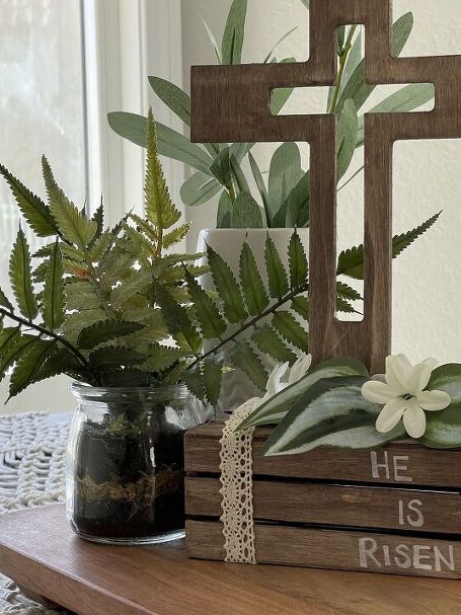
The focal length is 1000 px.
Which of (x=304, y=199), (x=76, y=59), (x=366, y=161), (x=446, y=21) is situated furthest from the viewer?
(x=76, y=59)

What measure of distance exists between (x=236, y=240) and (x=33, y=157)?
1433 millimetres

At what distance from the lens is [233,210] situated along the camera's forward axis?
903mm

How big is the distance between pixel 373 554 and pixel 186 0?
1.81 m

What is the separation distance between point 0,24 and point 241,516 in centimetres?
170

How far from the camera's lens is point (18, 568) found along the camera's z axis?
2.34 feet

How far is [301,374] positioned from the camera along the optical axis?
73cm

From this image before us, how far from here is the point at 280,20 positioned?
218 cm

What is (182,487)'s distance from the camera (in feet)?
2.42

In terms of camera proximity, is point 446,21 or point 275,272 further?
point 446,21

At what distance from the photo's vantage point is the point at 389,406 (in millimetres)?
643

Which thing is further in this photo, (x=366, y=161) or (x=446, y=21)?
(x=446, y=21)

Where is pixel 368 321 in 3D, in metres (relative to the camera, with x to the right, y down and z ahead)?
(0.10, 0.01, 0.71)

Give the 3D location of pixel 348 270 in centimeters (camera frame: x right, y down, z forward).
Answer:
(9, -3, 74)

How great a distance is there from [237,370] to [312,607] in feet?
0.97

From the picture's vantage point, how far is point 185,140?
101cm

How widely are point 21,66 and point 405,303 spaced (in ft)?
3.20

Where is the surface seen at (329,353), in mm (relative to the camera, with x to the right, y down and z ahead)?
(71, 33, 718)

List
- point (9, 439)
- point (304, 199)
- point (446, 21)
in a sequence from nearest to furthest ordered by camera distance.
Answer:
1. point (304, 199)
2. point (9, 439)
3. point (446, 21)

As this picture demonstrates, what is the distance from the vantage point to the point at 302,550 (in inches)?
26.7

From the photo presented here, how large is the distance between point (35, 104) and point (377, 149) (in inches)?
63.9

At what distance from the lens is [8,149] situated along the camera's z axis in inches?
85.6
